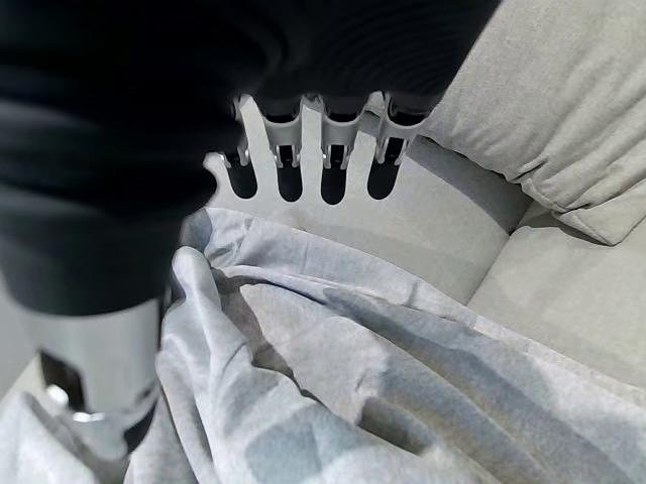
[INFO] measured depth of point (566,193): 13.5 in
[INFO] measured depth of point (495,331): 10.2 in
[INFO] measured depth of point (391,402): 6.2 in
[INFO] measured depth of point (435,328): 8.8 in
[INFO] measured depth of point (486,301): 15.9 in
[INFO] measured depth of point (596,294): 11.8 in
